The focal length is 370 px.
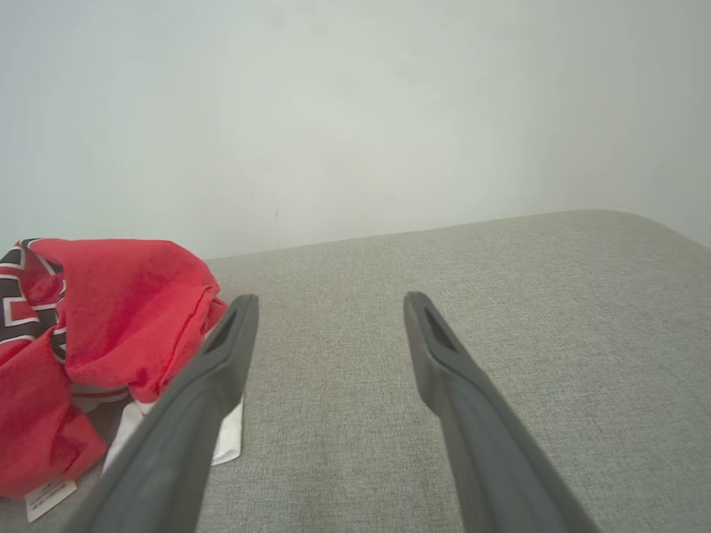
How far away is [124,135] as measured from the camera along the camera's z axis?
1.815 ft

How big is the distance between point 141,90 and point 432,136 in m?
0.431

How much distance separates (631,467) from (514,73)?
1.708 feet

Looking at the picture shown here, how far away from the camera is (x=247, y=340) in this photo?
9.5cm

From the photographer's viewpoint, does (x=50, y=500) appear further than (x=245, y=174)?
No

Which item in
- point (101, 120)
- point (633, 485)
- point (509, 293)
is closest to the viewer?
point (633, 485)

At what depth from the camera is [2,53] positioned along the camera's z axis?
1.657ft

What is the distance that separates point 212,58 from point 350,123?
21.0 centimetres

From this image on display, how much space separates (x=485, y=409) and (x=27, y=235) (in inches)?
32.23

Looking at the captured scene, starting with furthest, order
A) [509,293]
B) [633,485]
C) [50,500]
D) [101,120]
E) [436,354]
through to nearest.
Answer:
[101,120] → [509,293] → [50,500] → [633,485] → [436,354]

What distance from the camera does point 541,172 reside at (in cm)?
57.9

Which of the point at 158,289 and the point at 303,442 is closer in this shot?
the point at 303,442

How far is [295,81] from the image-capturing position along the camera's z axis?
0.528 m

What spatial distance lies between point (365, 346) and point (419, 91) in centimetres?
42.2

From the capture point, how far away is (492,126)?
21.78 inches

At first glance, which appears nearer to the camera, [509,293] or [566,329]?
[566,329]

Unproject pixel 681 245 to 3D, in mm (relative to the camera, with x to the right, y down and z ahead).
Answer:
(316, -21, 351)

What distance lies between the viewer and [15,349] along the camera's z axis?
177mm

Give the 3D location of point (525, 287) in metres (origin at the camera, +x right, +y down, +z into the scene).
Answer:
(0.140, 0.018, 0.299)

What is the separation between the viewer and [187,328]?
202mm

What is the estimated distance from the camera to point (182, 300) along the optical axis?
218mm

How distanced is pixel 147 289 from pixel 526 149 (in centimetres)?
55.5

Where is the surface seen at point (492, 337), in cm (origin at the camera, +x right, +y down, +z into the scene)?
(9.4, 4.9, 24.8)
